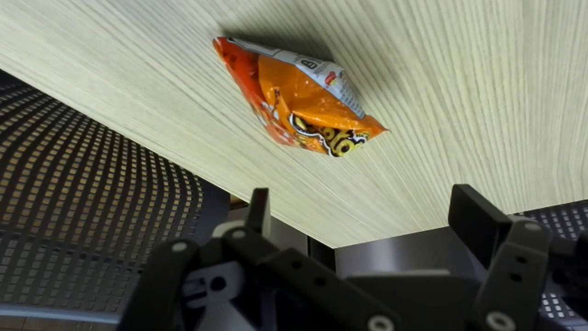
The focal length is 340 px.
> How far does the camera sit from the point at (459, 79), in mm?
268 mm
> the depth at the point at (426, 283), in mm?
91 mm
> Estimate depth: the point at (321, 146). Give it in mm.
231 mm
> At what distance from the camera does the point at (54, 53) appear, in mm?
241 mm
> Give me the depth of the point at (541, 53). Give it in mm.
246 mm
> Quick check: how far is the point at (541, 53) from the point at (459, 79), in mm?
56 mm
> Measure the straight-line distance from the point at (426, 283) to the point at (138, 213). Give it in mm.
563 mm
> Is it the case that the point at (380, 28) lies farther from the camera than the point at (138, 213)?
no
